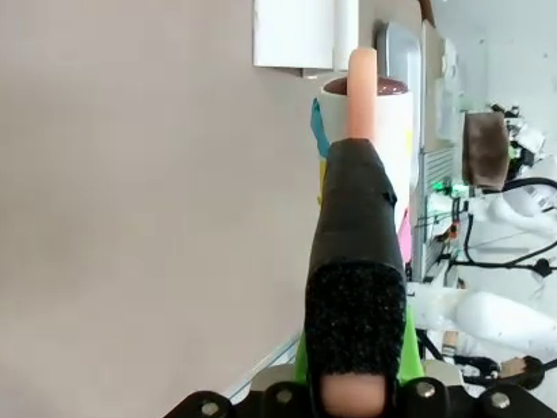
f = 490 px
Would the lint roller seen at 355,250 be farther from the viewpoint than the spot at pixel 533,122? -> no
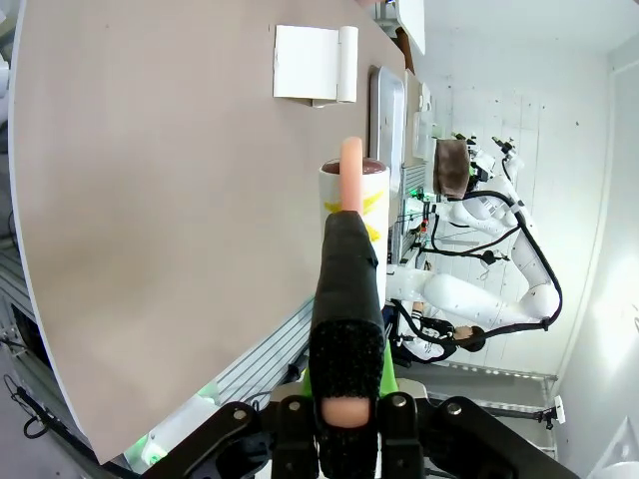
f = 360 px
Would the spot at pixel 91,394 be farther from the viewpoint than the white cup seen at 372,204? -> yes
